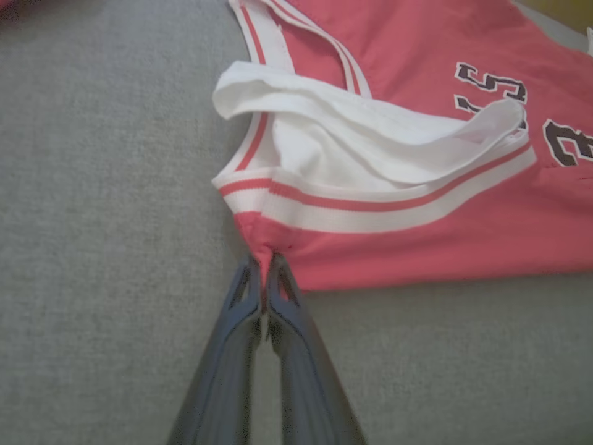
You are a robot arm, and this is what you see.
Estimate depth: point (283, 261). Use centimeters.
Approx. 9.6cm
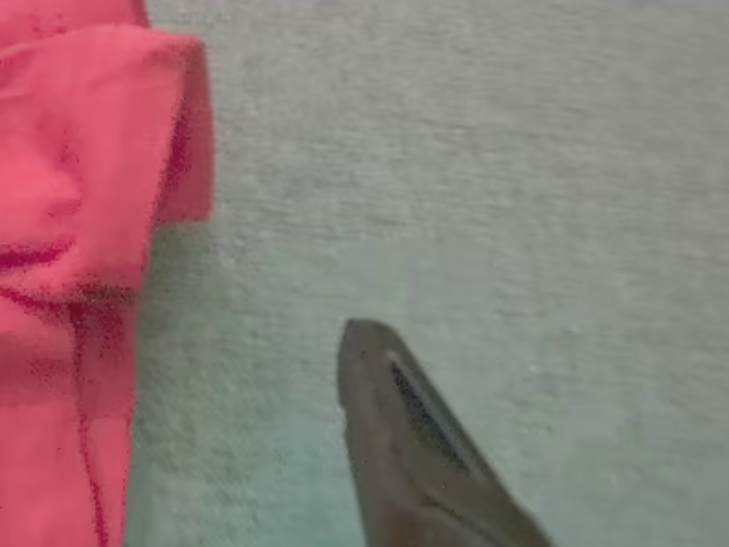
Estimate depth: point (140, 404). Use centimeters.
Approx. 13.3cm
